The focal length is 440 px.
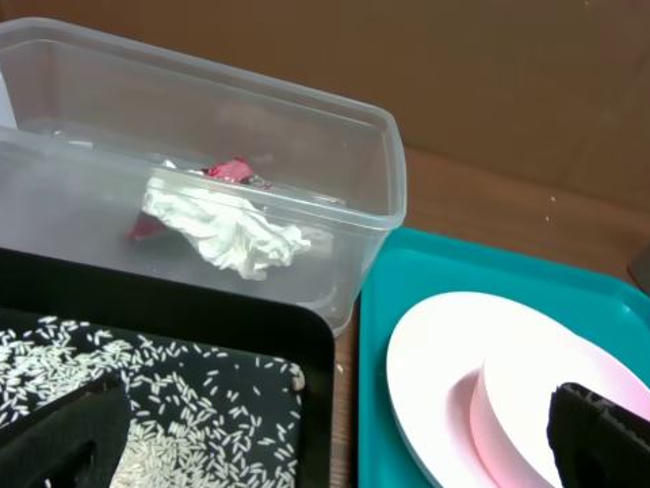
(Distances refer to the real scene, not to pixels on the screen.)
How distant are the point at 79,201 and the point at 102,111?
0.182 metres

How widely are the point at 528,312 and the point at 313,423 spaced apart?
0.201 meters

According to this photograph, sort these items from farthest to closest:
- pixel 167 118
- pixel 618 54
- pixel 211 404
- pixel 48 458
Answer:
1. pixel 618 54
2. pixel 167 118
3. pixel 211 404
4. pixel 48 458

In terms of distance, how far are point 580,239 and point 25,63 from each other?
1.928ft

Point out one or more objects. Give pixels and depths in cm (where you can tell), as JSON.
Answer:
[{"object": "tub", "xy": [367, 176]}, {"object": "plates", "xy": [501, 380], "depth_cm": 24.6}]

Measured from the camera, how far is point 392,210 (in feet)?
0.866

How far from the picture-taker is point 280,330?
0.273 metres

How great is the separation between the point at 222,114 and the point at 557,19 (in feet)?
1.310

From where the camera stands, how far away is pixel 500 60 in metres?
0.528

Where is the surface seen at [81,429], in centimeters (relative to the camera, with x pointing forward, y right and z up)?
(8.0, -4.4, -3.3)

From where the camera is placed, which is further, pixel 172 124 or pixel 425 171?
pixel 425 171

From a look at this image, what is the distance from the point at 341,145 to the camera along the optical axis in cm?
40.2

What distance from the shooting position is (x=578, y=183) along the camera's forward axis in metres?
0.610

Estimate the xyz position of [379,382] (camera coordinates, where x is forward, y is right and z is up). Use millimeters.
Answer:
(286, 36, -91)

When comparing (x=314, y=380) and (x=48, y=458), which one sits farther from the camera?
(x=314, y=380)

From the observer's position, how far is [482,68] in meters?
0.537

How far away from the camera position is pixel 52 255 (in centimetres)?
29.6

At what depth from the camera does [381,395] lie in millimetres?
279
